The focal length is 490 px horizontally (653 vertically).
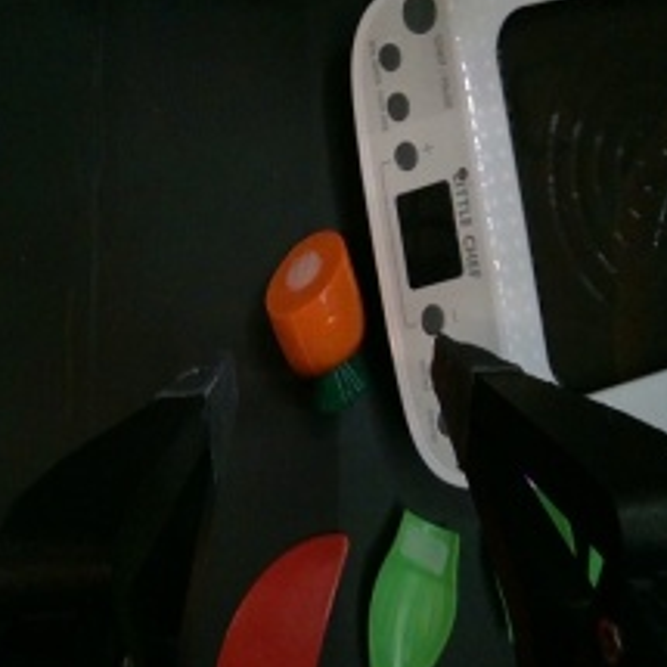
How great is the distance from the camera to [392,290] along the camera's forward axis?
191 millimetres

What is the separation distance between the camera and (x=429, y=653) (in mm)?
206

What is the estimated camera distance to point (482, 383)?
0.375 ft

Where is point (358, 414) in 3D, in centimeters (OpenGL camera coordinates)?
(1.0, -2.6, -21.0)

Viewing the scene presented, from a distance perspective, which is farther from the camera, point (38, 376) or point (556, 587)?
point (38, 376)

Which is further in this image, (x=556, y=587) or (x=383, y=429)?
(x=383, y=429)

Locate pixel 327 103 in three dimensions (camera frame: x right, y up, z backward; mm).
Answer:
(-3, 76, -212)

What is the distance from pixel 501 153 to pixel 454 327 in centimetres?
5.2

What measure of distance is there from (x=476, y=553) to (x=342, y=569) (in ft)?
0.193

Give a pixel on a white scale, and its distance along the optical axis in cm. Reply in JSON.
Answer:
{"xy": [578, 165], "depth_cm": 19.1}

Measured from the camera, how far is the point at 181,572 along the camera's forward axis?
0.351 feet

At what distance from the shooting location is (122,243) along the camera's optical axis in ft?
0.645

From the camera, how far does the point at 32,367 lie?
189mm

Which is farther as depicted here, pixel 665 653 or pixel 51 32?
pixel 51 32

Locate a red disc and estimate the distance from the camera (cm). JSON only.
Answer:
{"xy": [286, 637], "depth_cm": 20.2}

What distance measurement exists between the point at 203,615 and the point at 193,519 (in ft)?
0.335

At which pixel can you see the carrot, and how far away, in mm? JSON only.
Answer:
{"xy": [311, 302], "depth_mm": 178}

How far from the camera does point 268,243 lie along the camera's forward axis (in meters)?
0.206

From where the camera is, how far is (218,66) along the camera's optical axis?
205 mm

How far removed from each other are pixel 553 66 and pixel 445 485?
135mm
